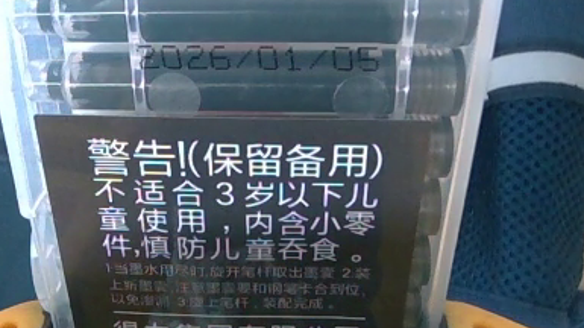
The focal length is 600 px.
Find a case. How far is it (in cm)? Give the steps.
Position in the image: (240, 122)
Opposite edges: (12, 167), (469, 164)
Size in pixels = √((469 - 12)² + (167 - 164)²) = 457 px
Actual size ≈ 5.6 cm
Depth = focal length × actual size / size in pixels = 600 × 5.6 / 457 = 7.4 cm
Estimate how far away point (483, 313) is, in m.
0.087
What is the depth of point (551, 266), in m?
0.186
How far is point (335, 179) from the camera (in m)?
0.072
